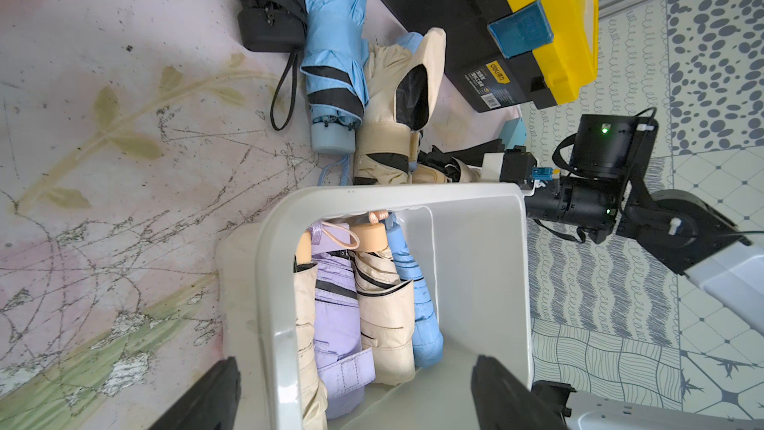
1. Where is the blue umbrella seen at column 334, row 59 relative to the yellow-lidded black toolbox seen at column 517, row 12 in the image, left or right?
Left
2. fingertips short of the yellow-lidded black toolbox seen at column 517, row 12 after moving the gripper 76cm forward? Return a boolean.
False
